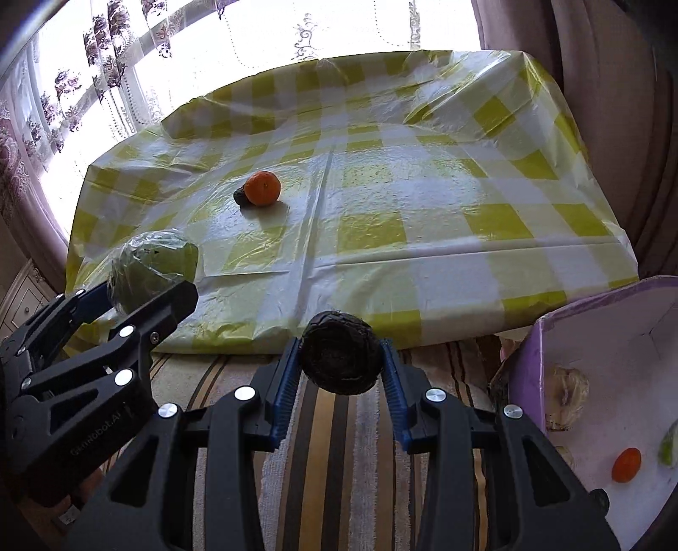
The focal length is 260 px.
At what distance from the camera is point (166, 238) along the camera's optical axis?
4.82 inches

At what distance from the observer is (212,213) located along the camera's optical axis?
1.048 feet

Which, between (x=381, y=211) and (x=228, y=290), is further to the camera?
(x=381, y=211)

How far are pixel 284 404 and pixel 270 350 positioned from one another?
9.3 cm

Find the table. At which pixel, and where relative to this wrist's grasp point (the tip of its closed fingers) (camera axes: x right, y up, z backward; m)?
(424, 204), offset (0.078, 0.110, -0.104)

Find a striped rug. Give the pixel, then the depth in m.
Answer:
(339, 445), 0.116 m

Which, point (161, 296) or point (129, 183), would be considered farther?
point (129, 183)

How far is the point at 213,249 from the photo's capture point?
255mm

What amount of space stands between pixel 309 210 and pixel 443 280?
15.6cm

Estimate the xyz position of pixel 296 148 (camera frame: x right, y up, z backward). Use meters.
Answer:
(-0.081, 0.241, -0.429)

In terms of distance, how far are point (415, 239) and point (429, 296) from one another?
0.192 ft

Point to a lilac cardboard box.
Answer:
(593, 331)

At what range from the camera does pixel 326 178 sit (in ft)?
1.008

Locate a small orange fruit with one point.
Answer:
[626,465]

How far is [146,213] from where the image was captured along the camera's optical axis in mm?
402

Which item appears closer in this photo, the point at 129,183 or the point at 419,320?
the point at 419,320

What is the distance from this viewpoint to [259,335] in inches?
6.68

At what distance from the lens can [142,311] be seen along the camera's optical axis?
0.092 metres

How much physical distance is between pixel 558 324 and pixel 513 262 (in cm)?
5.9

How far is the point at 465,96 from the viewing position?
0.317 meters

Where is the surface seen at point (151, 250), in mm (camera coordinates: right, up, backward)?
(-100, 16, -111)

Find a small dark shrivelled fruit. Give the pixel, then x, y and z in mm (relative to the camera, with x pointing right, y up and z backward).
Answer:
[240, 196], at (-123, 104, -293)
